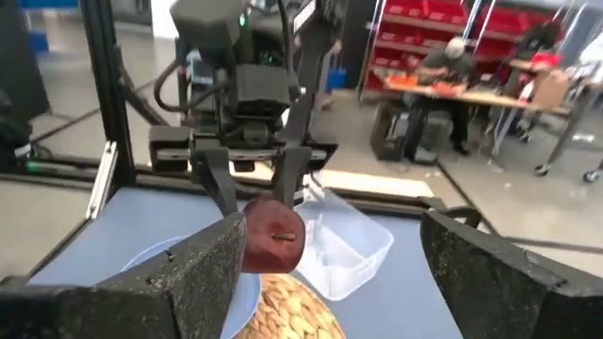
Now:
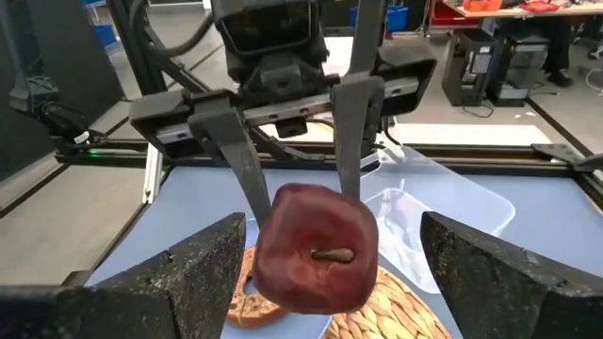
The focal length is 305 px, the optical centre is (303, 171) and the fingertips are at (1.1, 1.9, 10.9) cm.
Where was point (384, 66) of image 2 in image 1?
[310, 141]
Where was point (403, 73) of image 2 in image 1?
[320, 147]
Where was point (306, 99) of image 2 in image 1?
[262, 150]
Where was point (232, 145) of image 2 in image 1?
[219, 169]
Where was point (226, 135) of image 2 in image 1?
[218, 162]
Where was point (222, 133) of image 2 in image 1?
[215, 161]
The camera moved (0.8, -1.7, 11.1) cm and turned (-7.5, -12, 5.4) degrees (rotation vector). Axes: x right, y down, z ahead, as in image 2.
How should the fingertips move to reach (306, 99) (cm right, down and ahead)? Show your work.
In image 1: (262, 150)
Lens distortion: small, but the shift is too small to rely on once the turn is undone
Estimated depth ≈ 19.1 cm
Right of the camera = (x - centre x) × depth / focal length = (306 - 303) × 19.1 / 305 = 0.2 cm
Down from the camera = (y - centre y) × depth / focal length = (99 - 171) × 19.1 / 305 = -4.5 cm
From the fingertips = (right, down, depth) - fingertips = (0.2, -4.5, 19.1) - (1.1, 1.9, 10.9) = (-0.9, -6.4, 8.2) cm
Between the fingers? no
